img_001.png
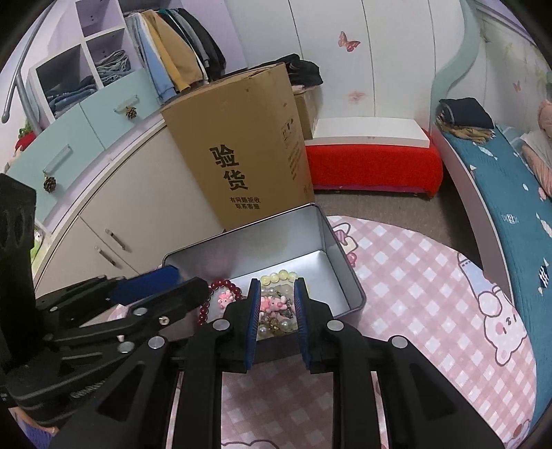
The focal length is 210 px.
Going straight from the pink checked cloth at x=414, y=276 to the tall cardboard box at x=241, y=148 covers 0.71 metres.
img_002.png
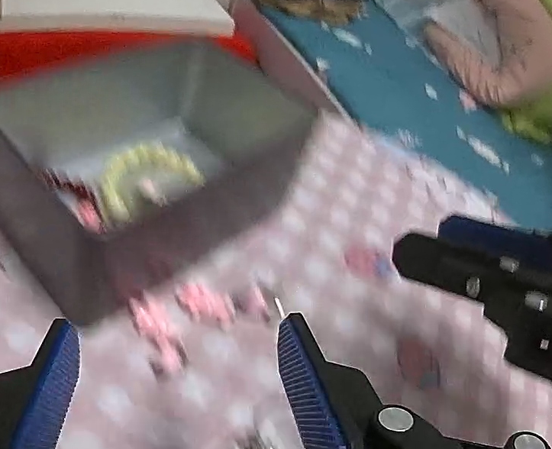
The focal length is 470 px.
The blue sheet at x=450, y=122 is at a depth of 1.17 metres.
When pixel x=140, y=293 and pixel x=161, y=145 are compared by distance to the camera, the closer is pixel x=140, y=293.
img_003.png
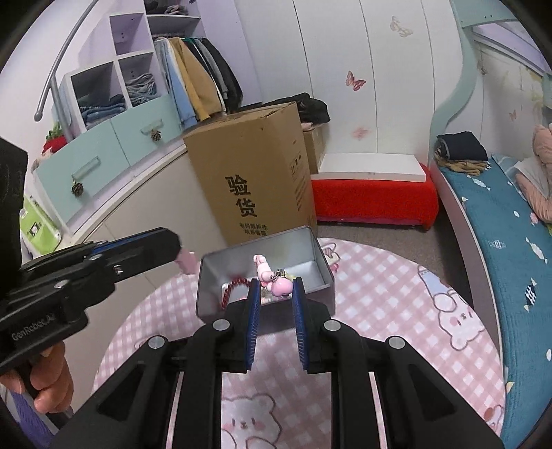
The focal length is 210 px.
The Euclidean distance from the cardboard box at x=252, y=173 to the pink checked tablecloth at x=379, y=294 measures 0.71 metres.
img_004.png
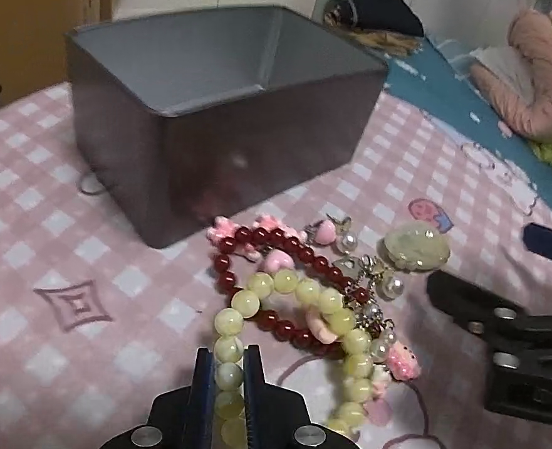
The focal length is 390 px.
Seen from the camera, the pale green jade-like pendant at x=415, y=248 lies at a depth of 0.19 metres.
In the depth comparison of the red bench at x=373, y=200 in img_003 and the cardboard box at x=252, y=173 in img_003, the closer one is the cardboard box.
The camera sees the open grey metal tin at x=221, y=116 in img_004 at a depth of 0.13 metres.
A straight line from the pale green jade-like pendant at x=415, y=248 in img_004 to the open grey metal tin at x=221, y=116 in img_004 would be 0.12 metres long.
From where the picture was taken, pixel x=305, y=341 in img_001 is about 0.08 metres away.
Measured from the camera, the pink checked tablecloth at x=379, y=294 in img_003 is 0.24 metres away.
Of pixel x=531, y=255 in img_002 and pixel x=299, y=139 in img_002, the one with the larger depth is pixel x=299, y=139 in img_002.
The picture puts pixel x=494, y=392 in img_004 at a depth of 0.11 metres.
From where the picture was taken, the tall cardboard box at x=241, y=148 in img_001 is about 0.73 metres away.
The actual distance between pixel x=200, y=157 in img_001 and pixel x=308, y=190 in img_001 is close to 0.58 metres.
